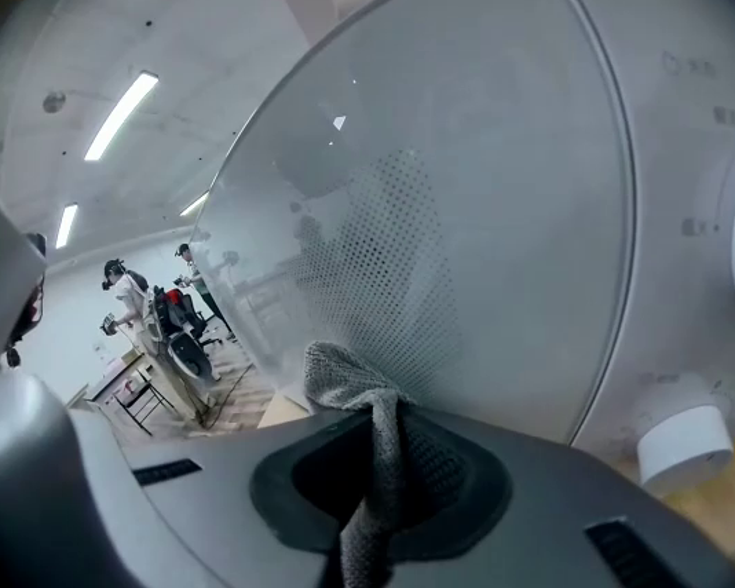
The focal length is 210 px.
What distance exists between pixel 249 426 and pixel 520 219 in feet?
6.078

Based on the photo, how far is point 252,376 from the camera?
1968mm

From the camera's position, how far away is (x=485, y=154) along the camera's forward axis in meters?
0.064

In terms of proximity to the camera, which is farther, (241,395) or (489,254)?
(241,395)

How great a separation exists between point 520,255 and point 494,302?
23 mm

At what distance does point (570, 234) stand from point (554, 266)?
0.014 m

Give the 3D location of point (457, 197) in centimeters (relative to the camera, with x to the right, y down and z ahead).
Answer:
(3.5, -3.9, 7.5)

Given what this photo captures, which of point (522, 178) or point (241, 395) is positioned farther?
point (241, 395)

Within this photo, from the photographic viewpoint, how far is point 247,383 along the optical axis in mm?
1874

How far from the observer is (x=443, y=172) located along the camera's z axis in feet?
0.243

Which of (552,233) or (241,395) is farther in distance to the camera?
(241,395)

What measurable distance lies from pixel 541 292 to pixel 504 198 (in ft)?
0.132

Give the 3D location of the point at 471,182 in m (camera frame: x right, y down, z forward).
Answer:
(0.039, -0.044, 0.070)

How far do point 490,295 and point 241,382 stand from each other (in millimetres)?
2481

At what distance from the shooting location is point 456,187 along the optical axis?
2.91 inches

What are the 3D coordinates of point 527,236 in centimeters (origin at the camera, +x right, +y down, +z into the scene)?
(6.1, -2.3, 6.5)

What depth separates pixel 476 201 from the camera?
72 millimetres

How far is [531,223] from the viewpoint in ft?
0.207

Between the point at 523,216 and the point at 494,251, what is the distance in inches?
0.69

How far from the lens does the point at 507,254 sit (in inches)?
2.82

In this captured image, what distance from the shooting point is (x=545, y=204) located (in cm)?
5.8
